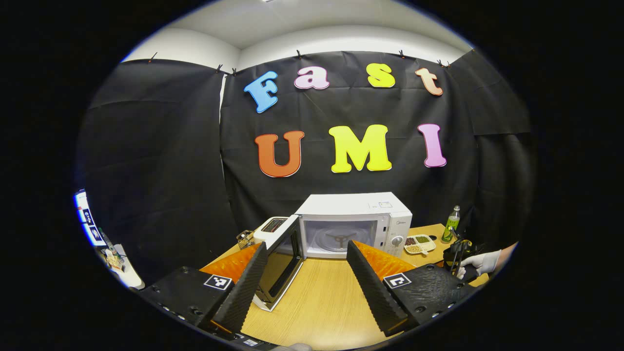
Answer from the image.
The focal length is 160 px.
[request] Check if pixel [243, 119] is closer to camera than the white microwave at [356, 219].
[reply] No
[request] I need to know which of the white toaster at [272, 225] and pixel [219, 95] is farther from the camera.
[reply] pixel [219, 95]
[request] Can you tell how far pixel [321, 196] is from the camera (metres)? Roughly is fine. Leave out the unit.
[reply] 0.68
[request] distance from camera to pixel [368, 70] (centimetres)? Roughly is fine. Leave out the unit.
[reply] 70
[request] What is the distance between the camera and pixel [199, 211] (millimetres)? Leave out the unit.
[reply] 722
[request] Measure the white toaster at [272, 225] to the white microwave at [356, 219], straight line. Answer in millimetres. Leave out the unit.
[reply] 323
